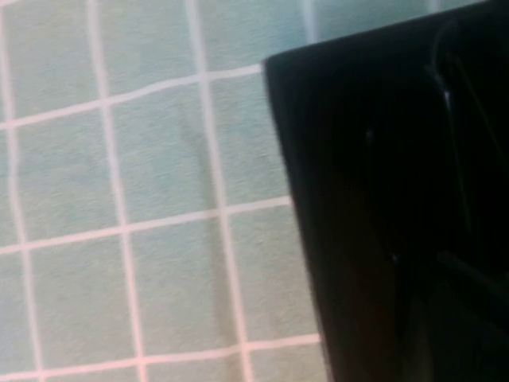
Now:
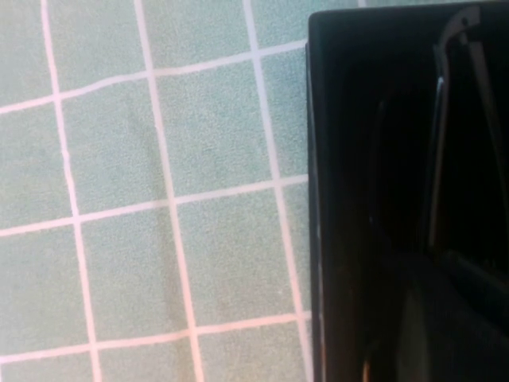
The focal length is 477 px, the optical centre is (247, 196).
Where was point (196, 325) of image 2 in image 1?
[248, 340]
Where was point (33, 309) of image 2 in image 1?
[78, 321]
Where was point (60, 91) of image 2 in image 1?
[108, 95]
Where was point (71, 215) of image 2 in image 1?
[118, 224]
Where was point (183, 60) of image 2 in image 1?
[236, 64]
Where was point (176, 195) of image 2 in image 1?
[227, 204]
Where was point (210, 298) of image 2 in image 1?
[263, 313]
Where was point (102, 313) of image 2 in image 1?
[151, 326]
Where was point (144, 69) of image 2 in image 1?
[196, 73]
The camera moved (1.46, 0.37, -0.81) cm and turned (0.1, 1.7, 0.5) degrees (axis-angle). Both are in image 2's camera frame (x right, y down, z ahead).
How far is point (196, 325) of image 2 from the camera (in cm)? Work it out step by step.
Same point in image 1: (248, 340)
Lens distortion: small
Corrected for the turn = (248, 340) rotated by (-0.1, -1.7, -0.5) degrees = (235, 341)
Shift in x = 235 - 196 = 39 px
Pixels from centre = 235 - 247 = -12 px
Depth = (focal length · move right - pixels from centre · move ahead) / shift = (477 · 1.46 - (-12) · (-0.81)) / 39 = (696.42 - 9.72) / 39 = 686.7 / 39 = 17.6 cm
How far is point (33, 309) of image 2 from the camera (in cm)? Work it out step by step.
Same point in image 1: (78, 321)
Lens distortion: small
Corrected for the turn = (78, 321) rotated by (-0.1, -1.7, -0.5) degrees = (63, 325)
Shift in x = 63 - 33 = 30 px
Pixels from centre = 63 - 247 = -184 px
Depth = (focal length · move right - pixels from centre · move ahead) / shift = (477 · 1.46 - (-184) · (-0.81)) / 30 = (696.42 - 149.04) / 30 = 547.38 / 30 = 18.2 cm
